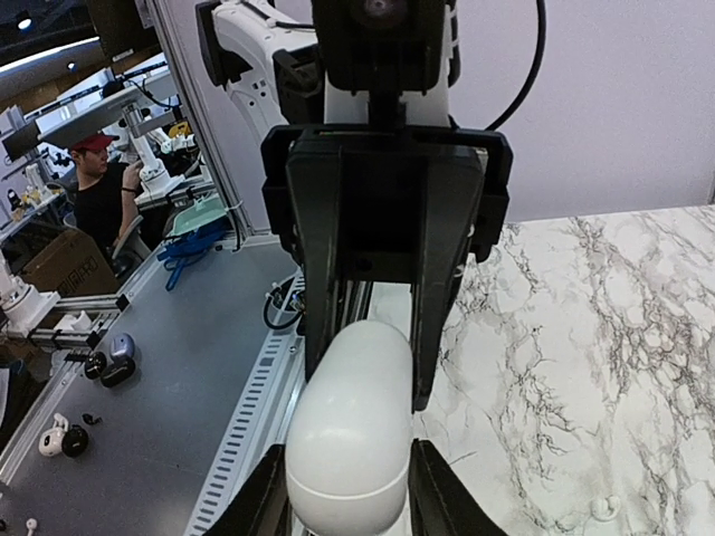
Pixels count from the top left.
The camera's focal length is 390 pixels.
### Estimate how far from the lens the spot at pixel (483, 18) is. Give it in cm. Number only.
48.4

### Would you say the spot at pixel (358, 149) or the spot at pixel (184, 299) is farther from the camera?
spot at pixel (184, 299)

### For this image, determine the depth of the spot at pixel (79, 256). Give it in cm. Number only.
219.6

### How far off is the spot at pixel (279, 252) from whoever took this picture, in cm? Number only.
71.6

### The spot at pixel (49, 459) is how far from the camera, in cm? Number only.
40.5

